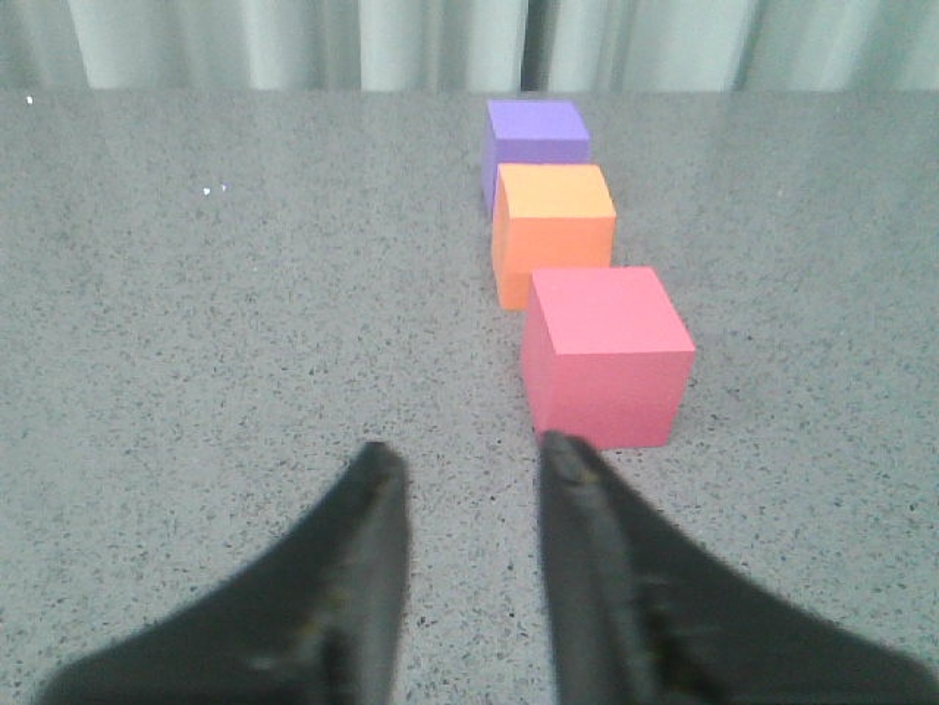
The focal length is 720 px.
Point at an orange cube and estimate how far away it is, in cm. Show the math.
Location: (555, 213)
Edges: (493, 236), (612, 238)
Apparent size = √((612 - 493)² + (238 - 236)²) = 119 px
Real size ≈ 6.9 cm
Distance = focal length · real size / apparent size = 720 · 6.9 / 119 = 41.7 cm
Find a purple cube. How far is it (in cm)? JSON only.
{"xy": [525, 131], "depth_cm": 46.3}
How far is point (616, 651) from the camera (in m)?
0.072
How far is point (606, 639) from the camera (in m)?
0.076
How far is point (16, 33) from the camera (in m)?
0.629
